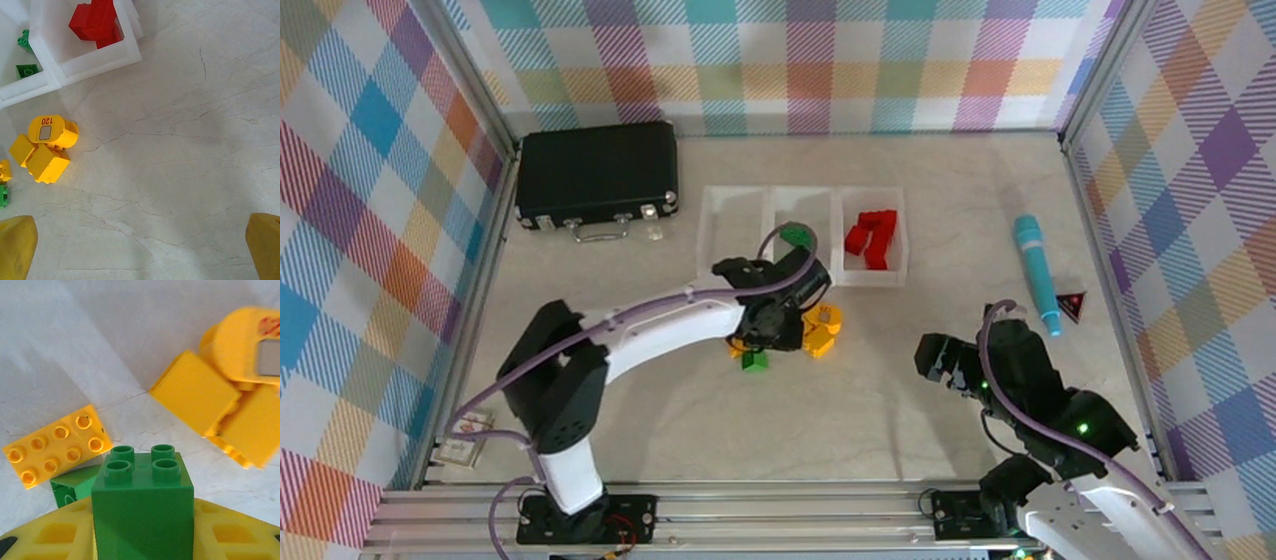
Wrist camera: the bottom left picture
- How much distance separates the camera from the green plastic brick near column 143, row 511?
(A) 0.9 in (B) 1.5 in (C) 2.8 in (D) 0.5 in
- C
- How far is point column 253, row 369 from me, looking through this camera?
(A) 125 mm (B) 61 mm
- A
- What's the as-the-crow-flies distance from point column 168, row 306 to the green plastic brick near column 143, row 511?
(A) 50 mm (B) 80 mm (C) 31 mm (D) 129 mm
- D
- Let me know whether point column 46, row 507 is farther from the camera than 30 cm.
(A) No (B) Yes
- A
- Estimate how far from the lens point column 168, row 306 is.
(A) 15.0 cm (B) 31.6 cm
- A
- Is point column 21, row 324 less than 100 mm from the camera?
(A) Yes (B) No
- B
